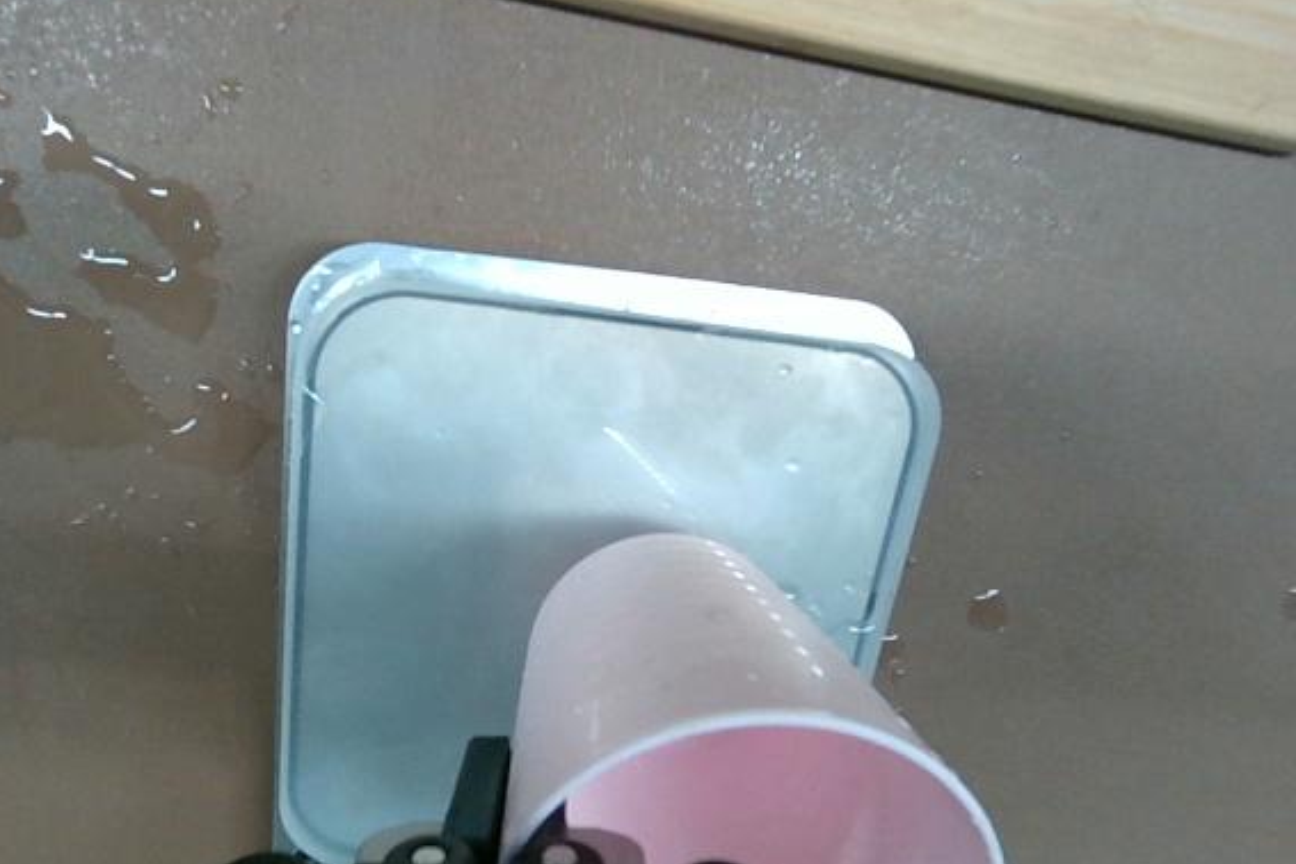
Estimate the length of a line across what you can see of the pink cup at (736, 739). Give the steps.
Real size ~ 7.8 cm
Edge pixels: (523, 681), (982, 807)
Size in pixels = sqrt((982 - 523)**2 + (807 - 681)**2) = 476 px
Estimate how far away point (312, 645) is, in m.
0.201
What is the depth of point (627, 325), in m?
0.186
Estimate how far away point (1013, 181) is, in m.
0.221
